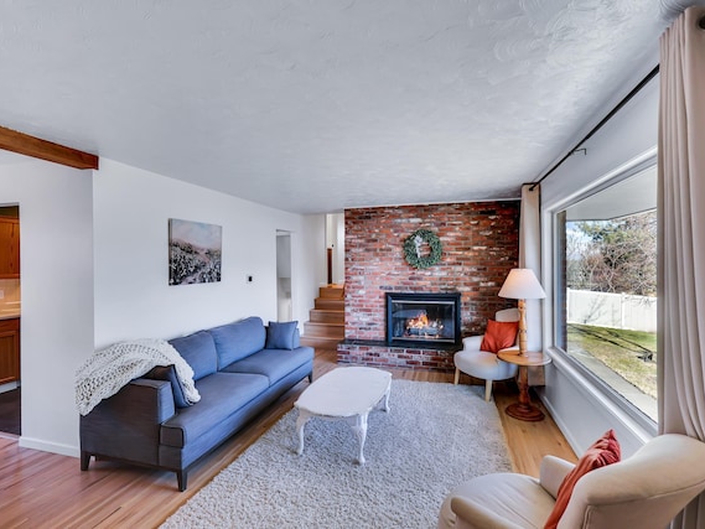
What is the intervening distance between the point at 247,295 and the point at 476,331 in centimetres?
315

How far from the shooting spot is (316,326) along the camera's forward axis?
6378mm

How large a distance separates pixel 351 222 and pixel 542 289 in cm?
288

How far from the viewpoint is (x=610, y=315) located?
7.96 ft

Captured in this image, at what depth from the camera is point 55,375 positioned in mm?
2847

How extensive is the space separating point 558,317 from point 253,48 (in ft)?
11.3

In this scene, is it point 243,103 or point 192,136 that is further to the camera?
point 192,136

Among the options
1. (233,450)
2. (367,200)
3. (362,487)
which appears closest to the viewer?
(362,487)

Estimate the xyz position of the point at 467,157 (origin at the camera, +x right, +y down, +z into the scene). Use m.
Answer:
(0.92, -0.85, 2.91)

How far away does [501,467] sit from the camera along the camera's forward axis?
2.56 m

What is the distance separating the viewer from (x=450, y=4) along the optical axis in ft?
3.85

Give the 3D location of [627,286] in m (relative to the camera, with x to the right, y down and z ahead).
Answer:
(1.65, 0.13, 2.19)

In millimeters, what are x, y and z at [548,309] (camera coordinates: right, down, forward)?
(1925, 437, 3595)

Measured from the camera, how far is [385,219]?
5387 mm

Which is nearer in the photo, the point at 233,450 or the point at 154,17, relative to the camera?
the point at 154,17

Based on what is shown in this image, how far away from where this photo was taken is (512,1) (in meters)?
1.16

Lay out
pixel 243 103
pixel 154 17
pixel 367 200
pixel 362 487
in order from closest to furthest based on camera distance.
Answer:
pixel 154 17 → pixel 243 103 → pixel 362 487 → pixel 367 200

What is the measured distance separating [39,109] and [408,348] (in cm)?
444

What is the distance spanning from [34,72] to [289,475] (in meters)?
2.61

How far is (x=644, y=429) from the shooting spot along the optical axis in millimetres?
1859

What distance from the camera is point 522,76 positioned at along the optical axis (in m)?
1.64

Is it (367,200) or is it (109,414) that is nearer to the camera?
(109,414)

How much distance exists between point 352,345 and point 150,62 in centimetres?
438
